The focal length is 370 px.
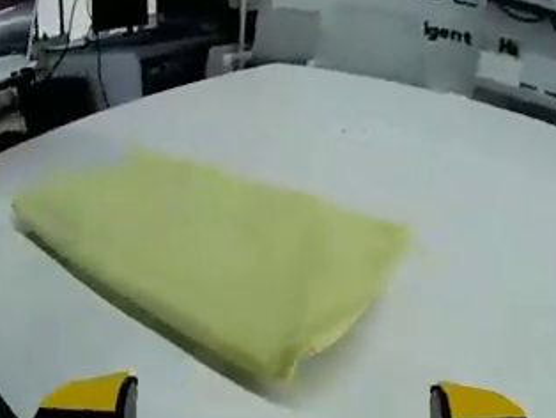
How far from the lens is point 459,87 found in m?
2.386

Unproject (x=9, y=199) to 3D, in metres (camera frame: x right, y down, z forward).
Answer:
(-0.343, -0.013, 0.390)

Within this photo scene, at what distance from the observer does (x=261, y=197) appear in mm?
407

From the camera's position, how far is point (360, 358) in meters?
0.229

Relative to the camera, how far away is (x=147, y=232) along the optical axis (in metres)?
0.341

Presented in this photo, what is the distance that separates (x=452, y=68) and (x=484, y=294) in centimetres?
257.9

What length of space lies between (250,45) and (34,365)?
9.205 feet

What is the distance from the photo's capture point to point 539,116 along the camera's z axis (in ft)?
6.784

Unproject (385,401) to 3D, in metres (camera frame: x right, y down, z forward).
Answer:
(0.066, 0.117, 0.200)

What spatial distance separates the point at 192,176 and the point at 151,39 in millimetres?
2206

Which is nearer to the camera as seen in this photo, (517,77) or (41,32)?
(517,77)

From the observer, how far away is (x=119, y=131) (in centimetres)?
59.8

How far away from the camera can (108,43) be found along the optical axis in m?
2.258

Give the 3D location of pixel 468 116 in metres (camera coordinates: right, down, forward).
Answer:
(0.464, -0.227, 0.810)

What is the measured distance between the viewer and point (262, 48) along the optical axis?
2570 mm

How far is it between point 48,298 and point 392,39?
165.5 centimetres

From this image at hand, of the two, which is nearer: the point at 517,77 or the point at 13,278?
the point at 13,278

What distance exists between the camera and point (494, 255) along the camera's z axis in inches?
13.01

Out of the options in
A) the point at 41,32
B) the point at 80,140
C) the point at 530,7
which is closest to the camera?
the point at 80,140

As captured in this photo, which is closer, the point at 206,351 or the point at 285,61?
the point at 206,351

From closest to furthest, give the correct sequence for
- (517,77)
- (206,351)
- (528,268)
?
(206,351) < (528,268) < (517,77)

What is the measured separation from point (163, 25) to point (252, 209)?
2681 millimetres

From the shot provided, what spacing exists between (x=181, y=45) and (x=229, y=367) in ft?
8.072
